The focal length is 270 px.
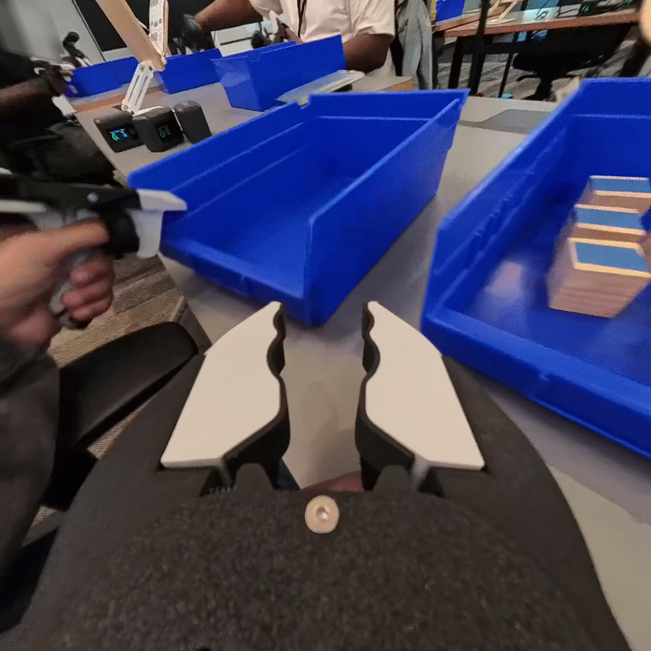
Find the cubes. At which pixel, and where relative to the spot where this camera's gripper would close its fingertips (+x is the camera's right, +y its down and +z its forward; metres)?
[606, 246], offset (0.197, -0.046, 0.048)

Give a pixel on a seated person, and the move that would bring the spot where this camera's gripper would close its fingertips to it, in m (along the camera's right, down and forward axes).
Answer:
[334, 24], offset (0.033, -1.038, 0.808)

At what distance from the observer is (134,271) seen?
1.701m

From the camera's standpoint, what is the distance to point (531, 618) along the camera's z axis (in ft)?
0.127

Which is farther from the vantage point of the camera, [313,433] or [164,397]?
[313,433]

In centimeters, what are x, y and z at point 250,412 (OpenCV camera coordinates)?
(-2.0, 2.3, 7.3)

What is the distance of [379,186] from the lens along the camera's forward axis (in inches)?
8.02

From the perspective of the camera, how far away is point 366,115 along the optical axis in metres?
0.350

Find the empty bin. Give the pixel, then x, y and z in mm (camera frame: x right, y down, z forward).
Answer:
(317,197), at (-12, -183, 391)

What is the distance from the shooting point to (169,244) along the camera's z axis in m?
0.262

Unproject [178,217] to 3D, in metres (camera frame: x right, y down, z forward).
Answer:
(-0.154, -0.113, 0.287)

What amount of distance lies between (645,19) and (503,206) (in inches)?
10.98

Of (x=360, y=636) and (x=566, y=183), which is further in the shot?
(x=566, y=183)

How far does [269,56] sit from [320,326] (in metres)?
0.753

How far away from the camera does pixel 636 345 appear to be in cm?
18.4

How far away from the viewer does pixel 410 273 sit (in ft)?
0.869

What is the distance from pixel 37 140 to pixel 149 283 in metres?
0.758

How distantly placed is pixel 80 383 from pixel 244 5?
1658 mm

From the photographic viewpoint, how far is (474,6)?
8.487ft

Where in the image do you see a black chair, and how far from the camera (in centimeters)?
(123, 370), 24.3 centimeters

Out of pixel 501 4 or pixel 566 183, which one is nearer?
pixel 566 183
